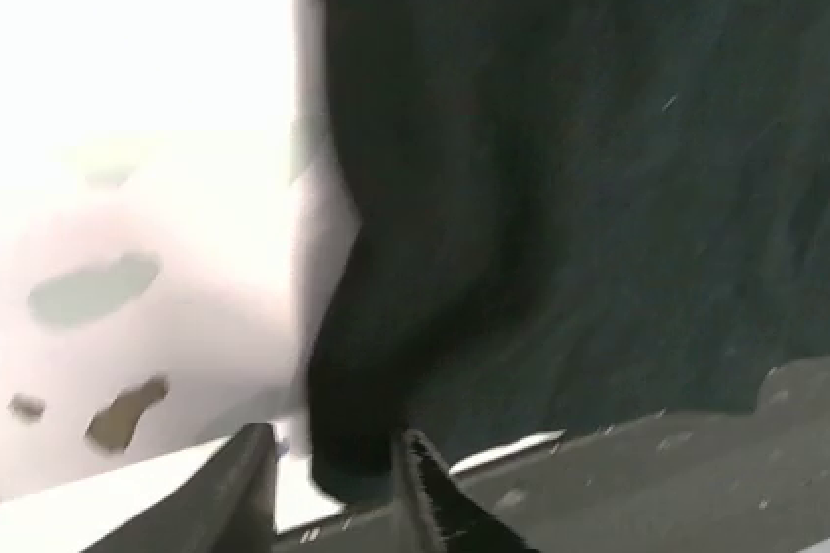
Compared with the jaws, the black cloth at (663, 78) is off to the right.
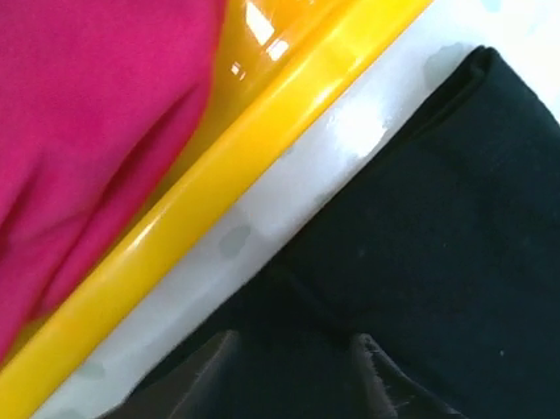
Compared with the jaws, the cloth at (52, 61) is off to the left.
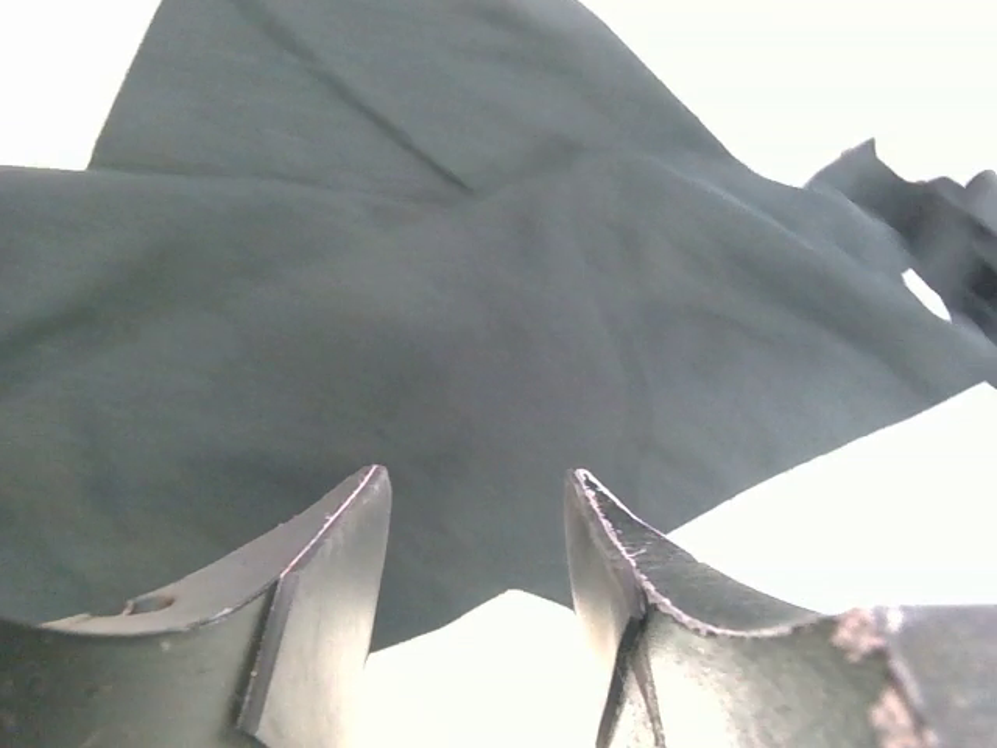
Compared with the jaws, the cloth at (427, 240) is off to the left.
